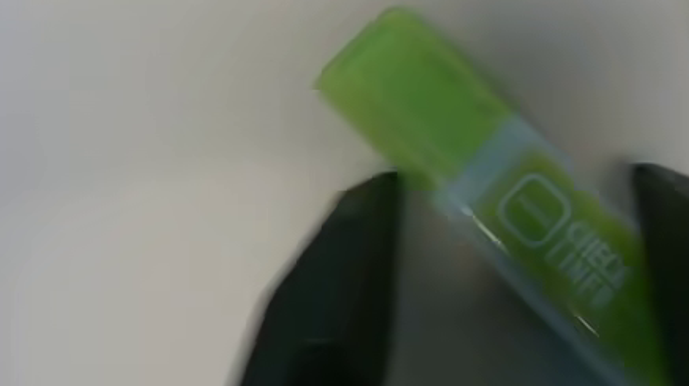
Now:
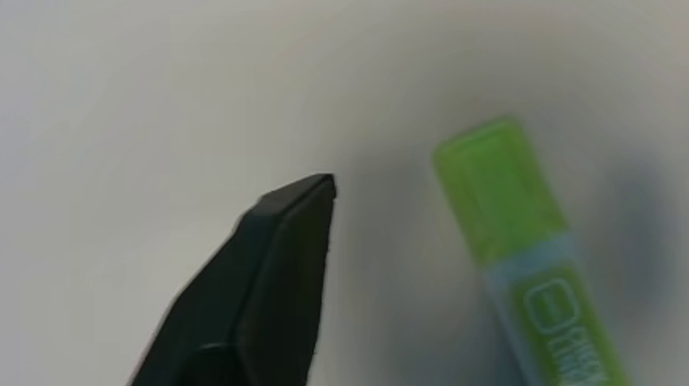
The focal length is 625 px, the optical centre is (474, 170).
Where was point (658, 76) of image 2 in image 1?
out of view
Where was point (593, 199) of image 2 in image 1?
[568, 77]
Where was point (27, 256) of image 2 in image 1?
out of view
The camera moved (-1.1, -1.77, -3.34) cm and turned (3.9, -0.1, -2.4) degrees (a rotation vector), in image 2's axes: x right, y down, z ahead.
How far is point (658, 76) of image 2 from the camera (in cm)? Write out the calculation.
In image 1: out of view, so can't triangulate
Depth ≈ 17.4 cm
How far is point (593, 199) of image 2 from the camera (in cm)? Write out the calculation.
In image 1: (568, 77)
Lens distortion: small
Corrected for the turn = (568, 77) rotated by (-3.9, 0.1, 2.4) degrees = (571, 124)
Shift in y = 124 - 199 = -75 px
Pixels from centre = 124 - 170 = -46 px
Depth = (focal length * move down - pixels from centre * move ahead) / shift = (625 * (-1.77) - (-46) * (-3.34)) / (-75) = (-1106.25 - 153.64) / (-75) = -1259.89 / (-75) = 16.8 cm
